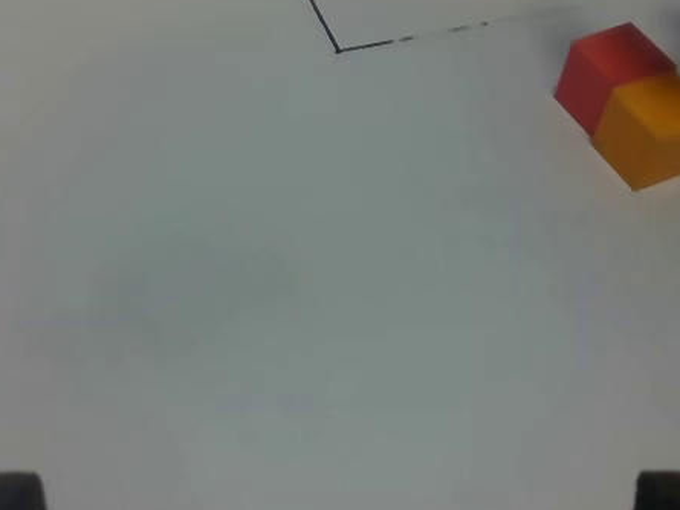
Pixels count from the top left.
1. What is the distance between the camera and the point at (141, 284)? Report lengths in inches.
16.9
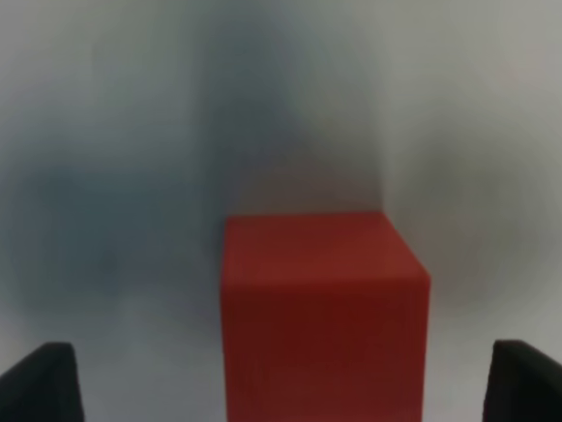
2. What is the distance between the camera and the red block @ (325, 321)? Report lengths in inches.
4.6
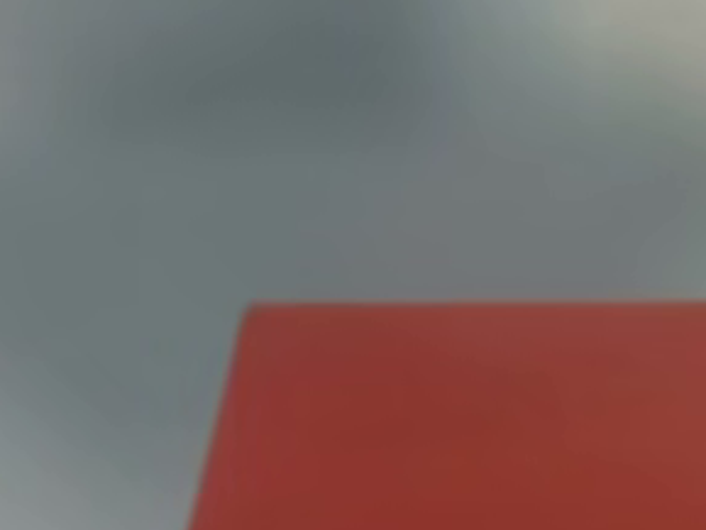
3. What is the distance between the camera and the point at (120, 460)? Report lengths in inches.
7.2
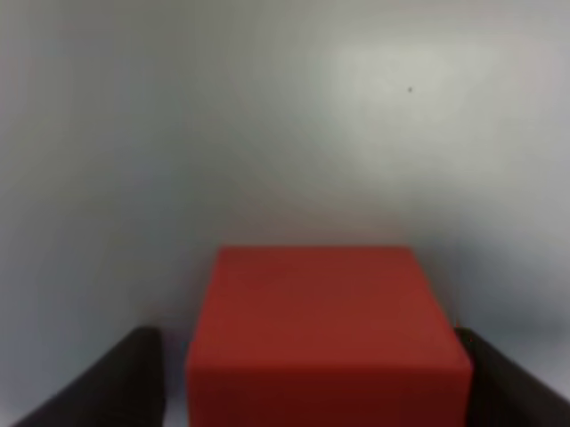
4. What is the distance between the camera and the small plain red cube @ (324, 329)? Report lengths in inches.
3.4
